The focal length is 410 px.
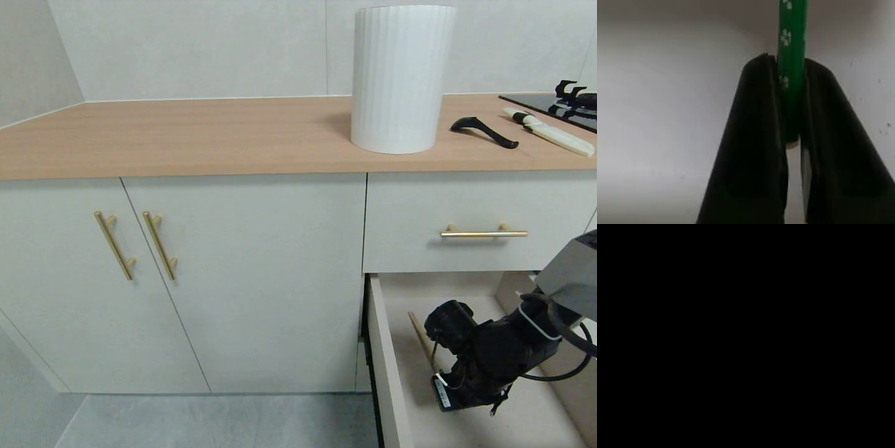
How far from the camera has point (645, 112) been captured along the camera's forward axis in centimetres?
15.3

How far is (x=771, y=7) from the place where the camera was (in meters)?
0.13

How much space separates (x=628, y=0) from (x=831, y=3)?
0.07m

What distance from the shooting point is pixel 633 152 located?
162 millimetres

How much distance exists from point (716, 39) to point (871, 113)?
6.4cm

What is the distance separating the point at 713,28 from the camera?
0.14m

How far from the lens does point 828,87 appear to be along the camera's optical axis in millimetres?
112

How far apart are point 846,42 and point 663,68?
6.3 cm

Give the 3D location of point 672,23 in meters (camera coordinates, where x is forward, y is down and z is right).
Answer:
(0.134, -0.029, -0.024)

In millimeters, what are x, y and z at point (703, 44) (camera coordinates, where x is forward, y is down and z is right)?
(138, -23, -14)

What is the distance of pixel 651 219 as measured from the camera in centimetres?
18.0

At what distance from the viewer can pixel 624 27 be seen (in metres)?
0.14

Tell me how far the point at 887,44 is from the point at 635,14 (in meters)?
0.08

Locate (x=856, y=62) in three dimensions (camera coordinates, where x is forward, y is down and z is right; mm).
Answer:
(142, -17, 38)

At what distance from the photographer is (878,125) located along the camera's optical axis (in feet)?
0.51

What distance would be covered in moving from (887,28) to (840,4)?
0.060 ft

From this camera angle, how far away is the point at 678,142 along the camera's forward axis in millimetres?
160
